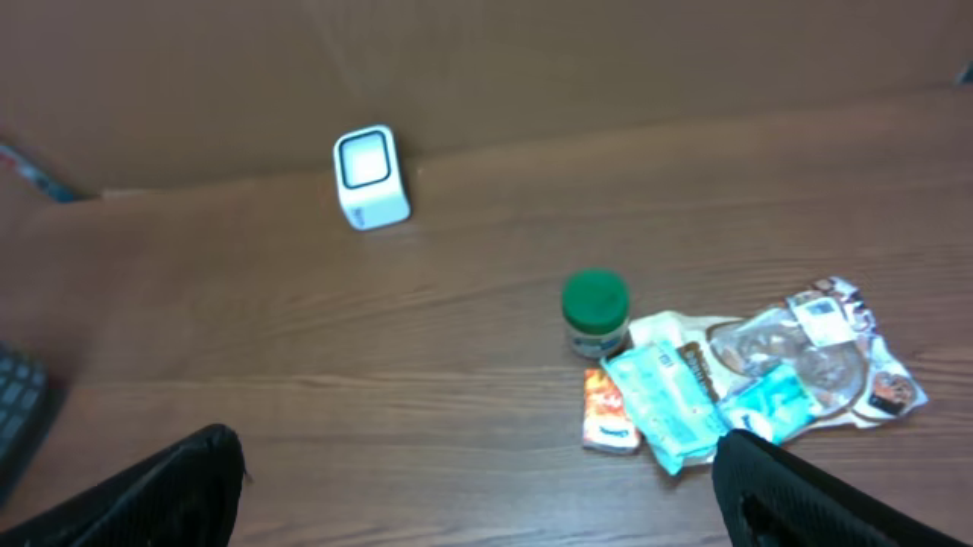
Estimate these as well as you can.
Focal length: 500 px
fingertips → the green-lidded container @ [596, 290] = 16.1 in
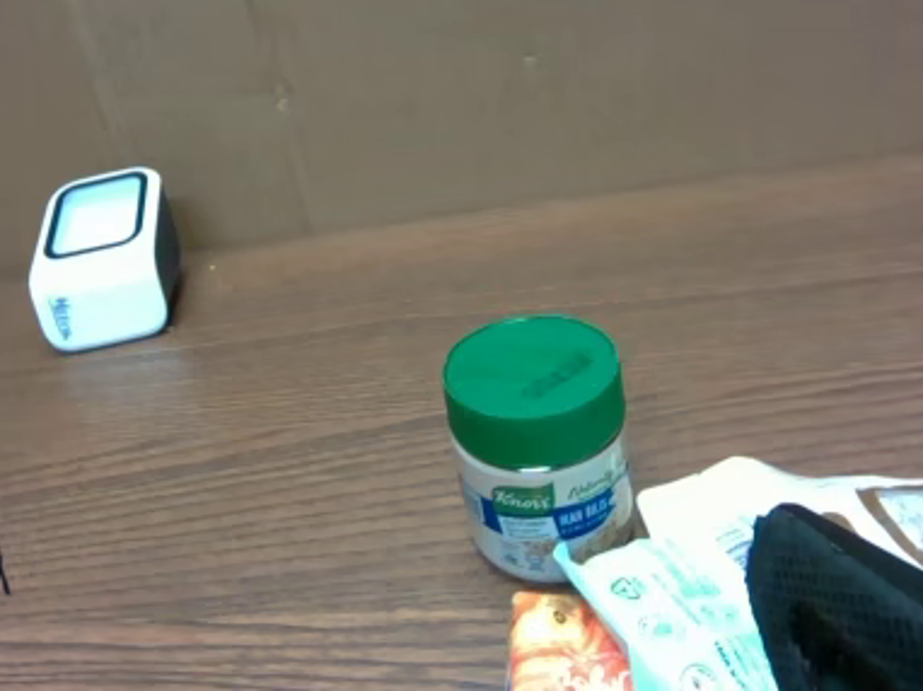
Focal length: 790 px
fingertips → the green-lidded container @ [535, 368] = 7.8 in
